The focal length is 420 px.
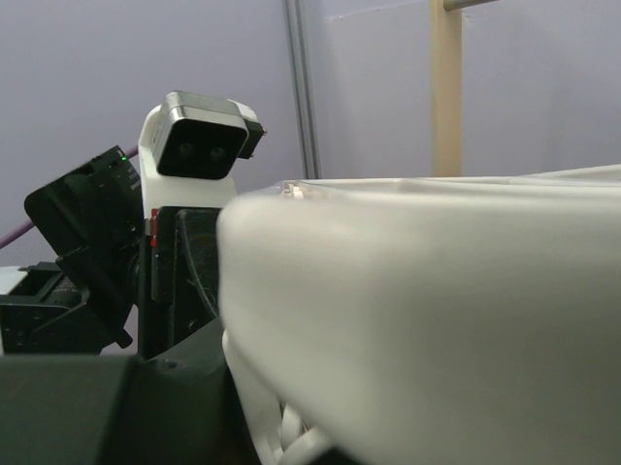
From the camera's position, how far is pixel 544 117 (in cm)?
52.7

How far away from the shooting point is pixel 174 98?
8.04 inches

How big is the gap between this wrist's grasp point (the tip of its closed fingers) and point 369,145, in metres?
0.674

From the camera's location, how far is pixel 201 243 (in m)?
0.206

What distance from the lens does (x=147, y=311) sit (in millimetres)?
217

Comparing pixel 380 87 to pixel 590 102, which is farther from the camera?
pixel 380 87

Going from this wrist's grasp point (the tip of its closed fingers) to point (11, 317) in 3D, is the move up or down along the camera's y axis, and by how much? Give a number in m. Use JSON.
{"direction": "down", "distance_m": 0.036}

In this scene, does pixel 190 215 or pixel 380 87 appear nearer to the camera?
pixel 190 215

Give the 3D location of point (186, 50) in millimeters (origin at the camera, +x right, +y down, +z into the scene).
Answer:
(-211, -311, 715)

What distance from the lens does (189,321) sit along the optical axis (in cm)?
21.1

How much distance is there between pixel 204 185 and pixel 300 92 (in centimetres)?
68.0

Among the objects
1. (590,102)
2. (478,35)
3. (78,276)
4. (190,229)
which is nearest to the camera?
(190,229)

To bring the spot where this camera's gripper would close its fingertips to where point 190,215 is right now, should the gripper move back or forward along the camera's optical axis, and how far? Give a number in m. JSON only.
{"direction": "forward", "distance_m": 0.059}

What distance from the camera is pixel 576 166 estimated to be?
0.520 meters

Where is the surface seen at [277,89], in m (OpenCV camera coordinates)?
(-0.065, -0.284, 0.837)

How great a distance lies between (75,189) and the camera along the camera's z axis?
254 mm

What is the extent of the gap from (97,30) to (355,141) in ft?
1.533

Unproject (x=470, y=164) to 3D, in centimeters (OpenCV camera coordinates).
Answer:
(23.5, -10.1, 62.1)

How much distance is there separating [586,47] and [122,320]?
1.816ft

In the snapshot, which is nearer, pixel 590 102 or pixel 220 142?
pixel 220 142

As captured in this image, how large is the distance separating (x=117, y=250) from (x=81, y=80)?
495 mm

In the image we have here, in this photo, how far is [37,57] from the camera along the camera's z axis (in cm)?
59.8

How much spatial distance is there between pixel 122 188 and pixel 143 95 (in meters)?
0.501

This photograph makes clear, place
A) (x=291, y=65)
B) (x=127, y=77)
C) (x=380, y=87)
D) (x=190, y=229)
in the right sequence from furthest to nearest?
(x=291, y=65) > (x=380, y=87) > (x=127, y=77) > (x=190, y=229)

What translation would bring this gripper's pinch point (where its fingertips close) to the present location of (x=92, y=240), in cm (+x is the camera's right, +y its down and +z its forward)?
(-13.5, -1.5, 11.7)

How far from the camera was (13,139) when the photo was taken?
1.987ft

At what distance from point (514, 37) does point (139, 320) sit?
0.546m
